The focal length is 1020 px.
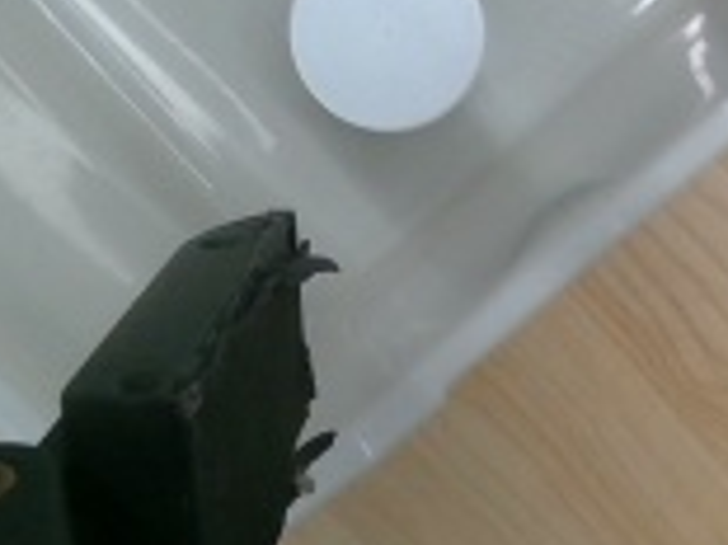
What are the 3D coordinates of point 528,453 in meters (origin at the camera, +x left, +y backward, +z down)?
(-0.047, -0.284, 0.050)

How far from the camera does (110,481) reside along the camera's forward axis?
75 millimetres

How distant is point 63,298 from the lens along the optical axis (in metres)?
0.223

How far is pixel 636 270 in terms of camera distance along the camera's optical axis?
271 mm

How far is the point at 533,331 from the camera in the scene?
0.277m

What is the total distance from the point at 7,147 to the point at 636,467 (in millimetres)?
181

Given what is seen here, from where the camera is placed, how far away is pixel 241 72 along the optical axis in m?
0.269

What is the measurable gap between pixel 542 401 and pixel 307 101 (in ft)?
0.339

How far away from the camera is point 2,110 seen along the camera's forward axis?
0.827ft

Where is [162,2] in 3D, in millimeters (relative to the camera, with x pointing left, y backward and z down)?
(50, -268, -69)

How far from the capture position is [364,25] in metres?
0.249

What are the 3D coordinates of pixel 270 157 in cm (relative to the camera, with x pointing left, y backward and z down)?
(2.3, -27.3, -3.1)

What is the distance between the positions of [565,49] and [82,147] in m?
0.127

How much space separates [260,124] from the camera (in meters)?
0.271

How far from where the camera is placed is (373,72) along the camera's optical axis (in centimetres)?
25.1
